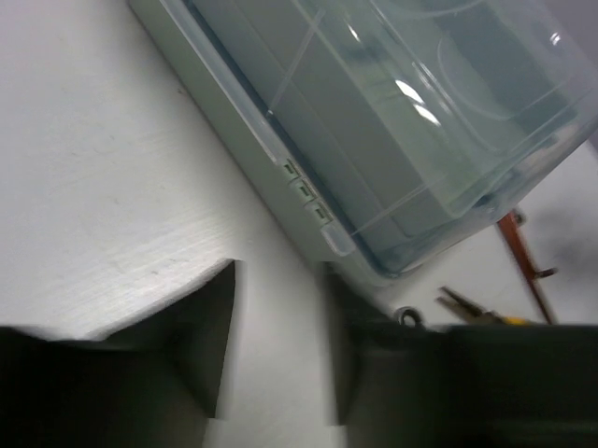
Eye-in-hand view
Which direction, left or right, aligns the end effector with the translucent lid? right
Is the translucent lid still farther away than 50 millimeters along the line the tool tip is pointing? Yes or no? yes
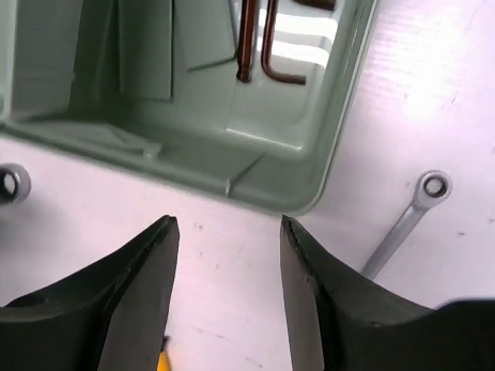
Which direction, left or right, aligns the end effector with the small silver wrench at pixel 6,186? left
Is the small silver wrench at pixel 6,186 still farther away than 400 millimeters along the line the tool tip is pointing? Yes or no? no
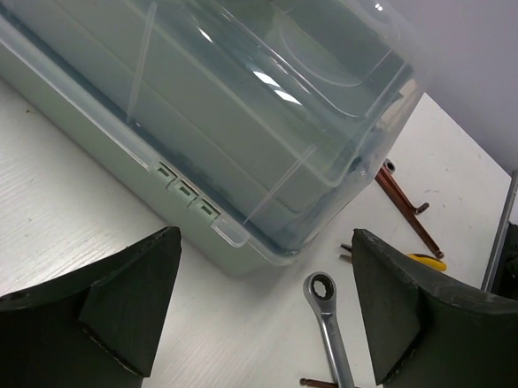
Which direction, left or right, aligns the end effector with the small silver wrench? right
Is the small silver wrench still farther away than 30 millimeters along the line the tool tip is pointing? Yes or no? yes
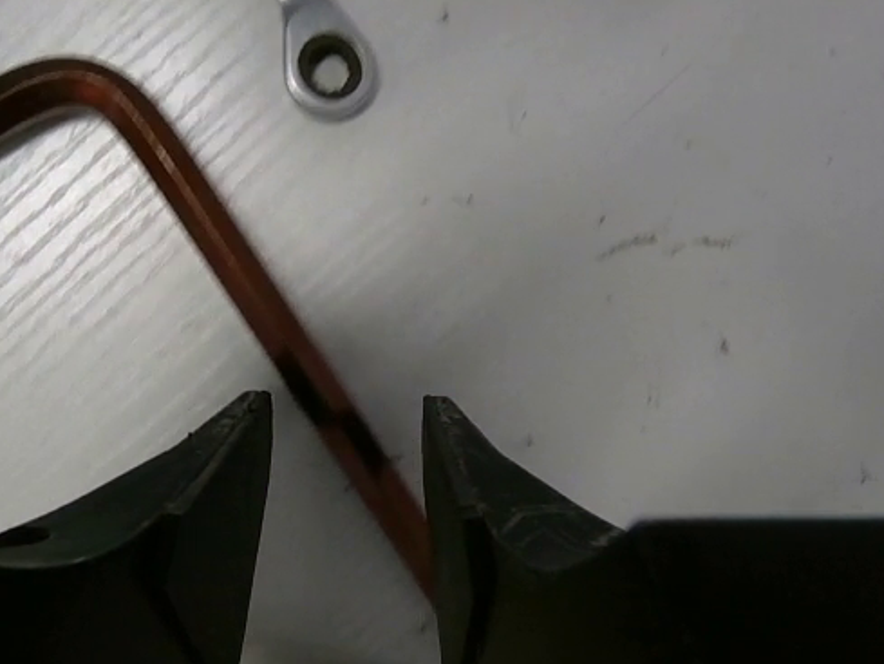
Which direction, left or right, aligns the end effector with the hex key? left
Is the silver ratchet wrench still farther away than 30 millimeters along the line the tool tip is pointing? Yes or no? yes
